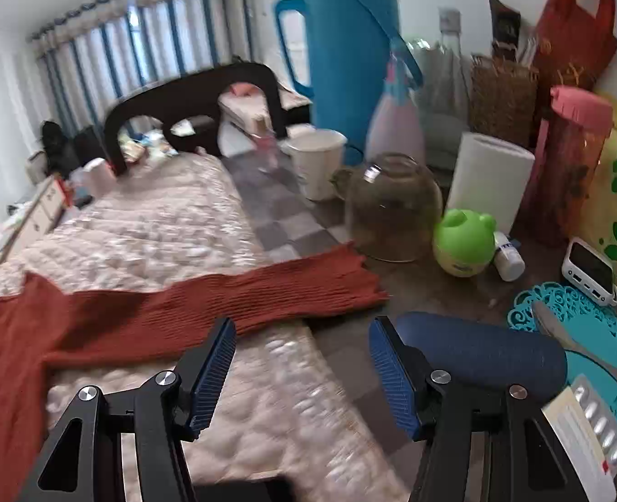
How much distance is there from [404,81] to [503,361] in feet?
0.918

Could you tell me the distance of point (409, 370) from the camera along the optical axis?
0.252 ft

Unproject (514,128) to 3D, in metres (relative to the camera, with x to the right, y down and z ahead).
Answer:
(0.261, -0.154, 0.259)

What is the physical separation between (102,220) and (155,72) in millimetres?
3748

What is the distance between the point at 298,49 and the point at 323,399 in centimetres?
297.6

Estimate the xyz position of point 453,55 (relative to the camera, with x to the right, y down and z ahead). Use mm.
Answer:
(187, -248, 259)

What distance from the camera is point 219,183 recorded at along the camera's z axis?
399 mm

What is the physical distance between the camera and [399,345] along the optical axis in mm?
90

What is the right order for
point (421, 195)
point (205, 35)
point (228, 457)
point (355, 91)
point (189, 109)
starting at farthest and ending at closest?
point (205, 35), point (189, 109), point (355, 91), point (421, 195), point (228, 457)

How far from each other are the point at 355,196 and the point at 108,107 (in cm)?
413.0

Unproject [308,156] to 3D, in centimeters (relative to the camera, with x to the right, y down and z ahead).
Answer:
(0.0, -10.9, 31.2)

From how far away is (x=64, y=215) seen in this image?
2.033 metres

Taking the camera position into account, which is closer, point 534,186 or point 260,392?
point 260,392

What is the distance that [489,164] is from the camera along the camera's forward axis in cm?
22.3

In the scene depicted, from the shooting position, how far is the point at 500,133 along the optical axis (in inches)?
10.91

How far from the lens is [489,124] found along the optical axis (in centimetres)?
28.4

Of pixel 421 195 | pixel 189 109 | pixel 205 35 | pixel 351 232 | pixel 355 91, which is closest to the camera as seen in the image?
pixel 421 195

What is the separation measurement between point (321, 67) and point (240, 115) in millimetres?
2108

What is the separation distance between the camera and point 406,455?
0.138m

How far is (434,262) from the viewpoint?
26.2 cm

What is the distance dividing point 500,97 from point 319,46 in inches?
9.89

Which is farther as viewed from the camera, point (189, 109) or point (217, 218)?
point (189, 109)
